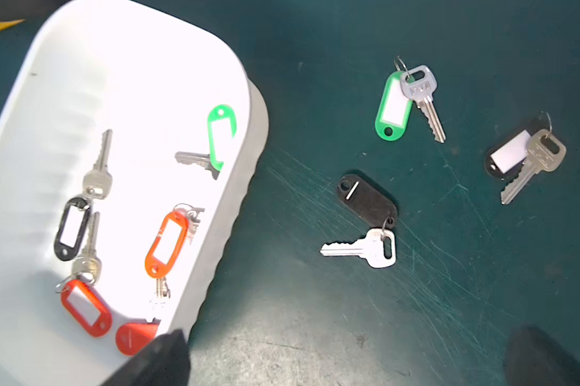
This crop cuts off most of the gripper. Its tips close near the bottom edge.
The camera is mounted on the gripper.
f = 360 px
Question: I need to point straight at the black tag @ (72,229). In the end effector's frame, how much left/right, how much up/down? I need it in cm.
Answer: left 21.9, down 8.6

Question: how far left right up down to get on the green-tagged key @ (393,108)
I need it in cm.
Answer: right 3.2, up 0.3

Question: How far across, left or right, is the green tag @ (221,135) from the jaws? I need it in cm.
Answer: left 9.7

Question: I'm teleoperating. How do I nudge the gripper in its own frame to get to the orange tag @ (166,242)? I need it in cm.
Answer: left 14.0, down 8.8, forward 15.6

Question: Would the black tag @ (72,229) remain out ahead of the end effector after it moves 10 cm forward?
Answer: yes

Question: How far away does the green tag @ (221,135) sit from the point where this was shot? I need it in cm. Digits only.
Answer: 27.4

